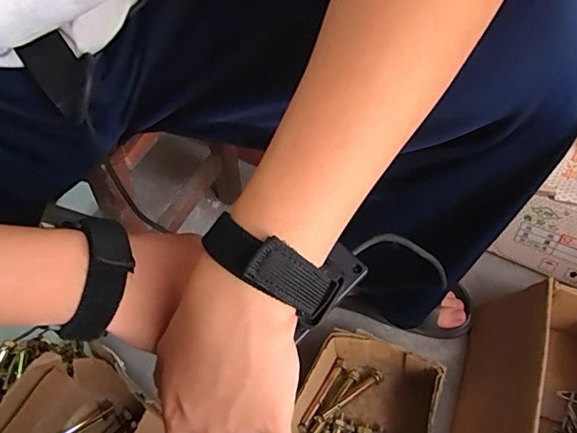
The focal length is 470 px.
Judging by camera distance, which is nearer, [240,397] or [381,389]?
[240,397]

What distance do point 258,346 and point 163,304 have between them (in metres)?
0.091

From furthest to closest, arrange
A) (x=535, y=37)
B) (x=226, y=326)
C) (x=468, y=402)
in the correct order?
(x=468, y=402), (x=535, y=37), (x=226, y=326)

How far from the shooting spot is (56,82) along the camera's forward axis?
35.7cm

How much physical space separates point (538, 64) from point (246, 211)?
17.8 centimetres

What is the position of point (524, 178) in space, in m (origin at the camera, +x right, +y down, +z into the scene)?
(0.194, -0.029, 0.381)

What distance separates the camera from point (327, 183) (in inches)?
8.39

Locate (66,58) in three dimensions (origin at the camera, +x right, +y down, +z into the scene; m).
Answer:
(-0.155, -0.107, 0.360)

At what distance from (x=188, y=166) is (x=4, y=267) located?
67.1 cm

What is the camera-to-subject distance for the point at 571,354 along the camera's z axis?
1.815 ft

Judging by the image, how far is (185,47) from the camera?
393 mm

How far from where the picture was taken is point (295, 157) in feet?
0.711

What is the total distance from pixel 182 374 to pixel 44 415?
450mm

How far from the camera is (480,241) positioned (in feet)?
1.425

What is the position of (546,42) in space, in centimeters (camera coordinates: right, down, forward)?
(14.0, -9.1, 26.1)

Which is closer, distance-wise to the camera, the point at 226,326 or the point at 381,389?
the point at 226,326

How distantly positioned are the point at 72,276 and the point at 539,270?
2.090 ft

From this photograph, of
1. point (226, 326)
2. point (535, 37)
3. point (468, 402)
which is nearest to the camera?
point (226, 326)

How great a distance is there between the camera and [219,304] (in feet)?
0.707

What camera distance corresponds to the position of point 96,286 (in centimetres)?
25.6

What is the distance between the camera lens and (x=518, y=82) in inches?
10.19

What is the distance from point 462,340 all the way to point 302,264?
1.616 ft
